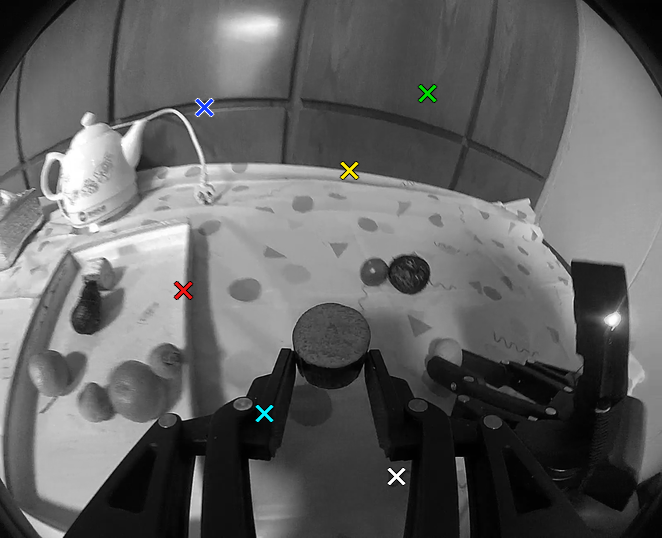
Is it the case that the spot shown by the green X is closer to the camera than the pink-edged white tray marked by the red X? no
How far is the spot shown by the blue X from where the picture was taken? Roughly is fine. about 33 centimeters
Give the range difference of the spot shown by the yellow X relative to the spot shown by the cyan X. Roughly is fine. about 40 centimeters
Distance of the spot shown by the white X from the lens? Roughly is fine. about 12 centimeters
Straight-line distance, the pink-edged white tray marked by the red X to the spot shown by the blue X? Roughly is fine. about 39 centimeters
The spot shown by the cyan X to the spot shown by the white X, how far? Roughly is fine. about 11 centimeters
